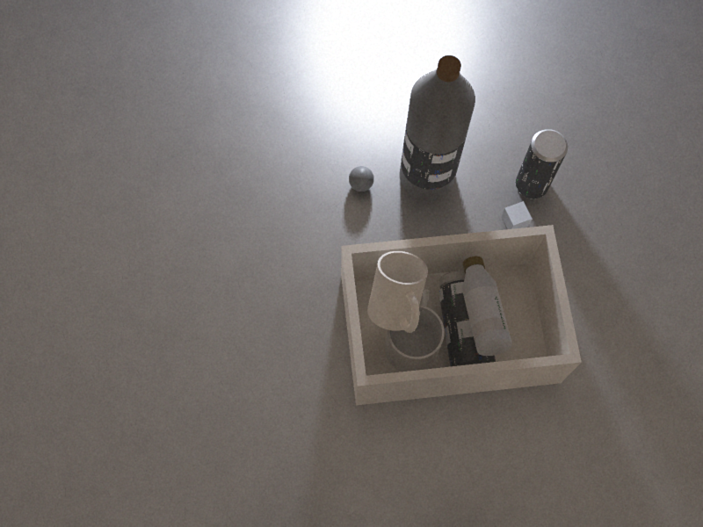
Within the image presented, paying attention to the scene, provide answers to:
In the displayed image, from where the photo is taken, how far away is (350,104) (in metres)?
1.471

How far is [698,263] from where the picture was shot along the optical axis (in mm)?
1379

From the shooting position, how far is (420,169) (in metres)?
1.323

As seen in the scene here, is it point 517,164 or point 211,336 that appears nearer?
point 211,336

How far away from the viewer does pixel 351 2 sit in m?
1.544

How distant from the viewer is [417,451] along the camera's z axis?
4.171ft

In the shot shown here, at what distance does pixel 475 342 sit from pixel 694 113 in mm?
587

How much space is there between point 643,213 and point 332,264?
49.4 centimetres

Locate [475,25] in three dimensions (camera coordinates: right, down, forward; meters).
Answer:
(0.211, -0.406, 1.530)

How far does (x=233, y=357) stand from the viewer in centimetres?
131.7

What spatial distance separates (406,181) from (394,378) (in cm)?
34.5

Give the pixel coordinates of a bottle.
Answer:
(436, 130)

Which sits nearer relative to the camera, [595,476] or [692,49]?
[595,476]

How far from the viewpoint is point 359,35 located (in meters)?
1.520

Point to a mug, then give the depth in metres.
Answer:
(395,296), 1.174 metres

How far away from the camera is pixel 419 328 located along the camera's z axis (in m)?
1.329

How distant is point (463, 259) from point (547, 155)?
0.192 m

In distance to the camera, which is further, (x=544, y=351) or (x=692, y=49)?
(x=692, y=49)

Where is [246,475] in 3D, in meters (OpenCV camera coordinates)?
(-0.147, 0.296, 1.257)
